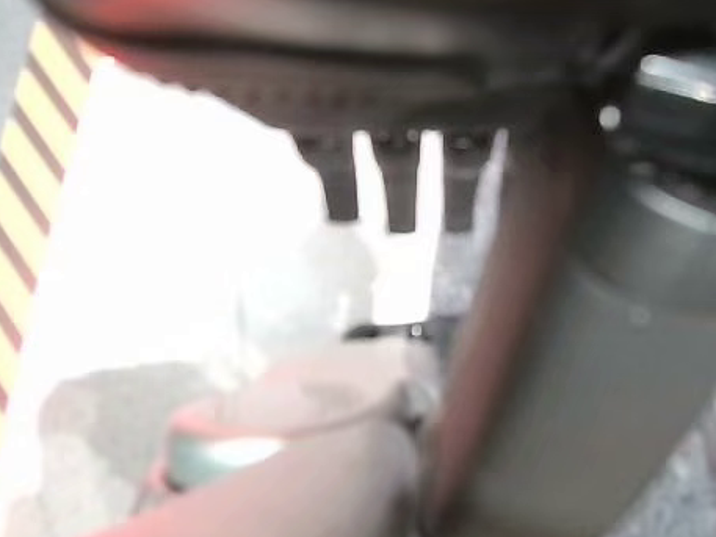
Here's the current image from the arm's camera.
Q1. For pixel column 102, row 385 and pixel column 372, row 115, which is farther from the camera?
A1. pixel column 102, row 385

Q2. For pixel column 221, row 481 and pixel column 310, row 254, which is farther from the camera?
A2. pixel column 310, row 254

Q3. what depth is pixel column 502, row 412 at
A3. ~2.6 inches

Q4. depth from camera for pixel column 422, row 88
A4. ~2.3 inches

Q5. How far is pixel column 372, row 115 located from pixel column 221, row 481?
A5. ~3.4 inches

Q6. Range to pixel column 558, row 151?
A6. ~2.2 inches

